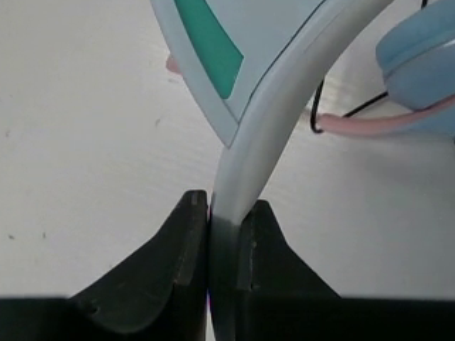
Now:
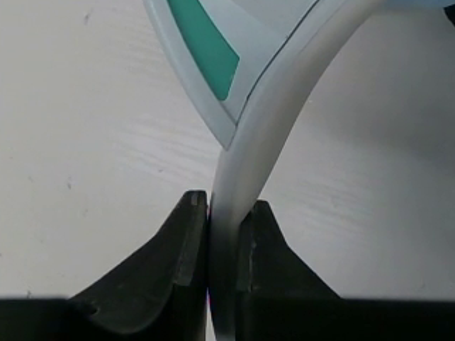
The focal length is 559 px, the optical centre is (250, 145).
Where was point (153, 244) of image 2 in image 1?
on the gripper
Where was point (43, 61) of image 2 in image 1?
[111, 153]
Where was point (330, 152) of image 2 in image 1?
[352, 258]
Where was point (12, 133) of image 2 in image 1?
[69, 213]
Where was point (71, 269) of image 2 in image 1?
out of view
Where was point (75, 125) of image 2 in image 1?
[128, 211]
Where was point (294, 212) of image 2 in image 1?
hidden
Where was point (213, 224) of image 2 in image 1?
on the gripper
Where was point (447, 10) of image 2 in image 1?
out of view
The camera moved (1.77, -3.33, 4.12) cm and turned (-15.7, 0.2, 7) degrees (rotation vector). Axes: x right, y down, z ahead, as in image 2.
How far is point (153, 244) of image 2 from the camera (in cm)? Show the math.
In image 1: it moves with the camera, so can't triangulate
Depth ≈ 10.7 cm
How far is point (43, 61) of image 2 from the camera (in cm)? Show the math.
In image 1: (111, 153)
Lens distortion: small
Without the rotation = (111, 153) rotated by (15.7, -0.2, -7) degrees = (97, 15)
Shift in x = 97 − 43 = 54 px
Pixels from centre = 97 − 250 = -153 px
Depth = (focal length × move right − pixels from centre × move ahead) ÷ shift = (559 × 1.77 − (-153) × 4.12) ÷ 54 = (989.43 − (-630.36)) ÷ 54 = 1619.79 ÷ 54 = 30.0 cm
